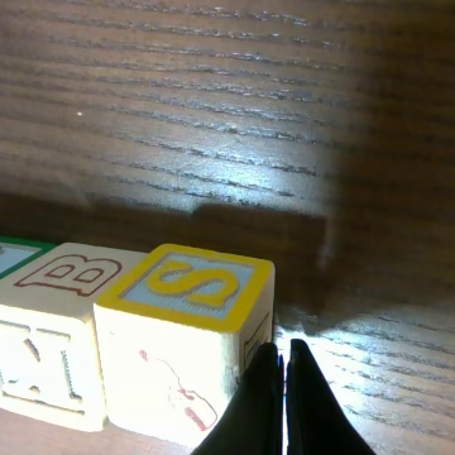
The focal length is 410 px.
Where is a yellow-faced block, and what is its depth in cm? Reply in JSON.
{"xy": [183, 314], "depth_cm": 7.6}
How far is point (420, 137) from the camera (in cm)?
8.1
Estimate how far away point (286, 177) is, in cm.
9.0
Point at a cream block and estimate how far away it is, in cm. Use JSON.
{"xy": [37, 302], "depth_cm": 8.4}
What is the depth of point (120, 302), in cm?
7.9
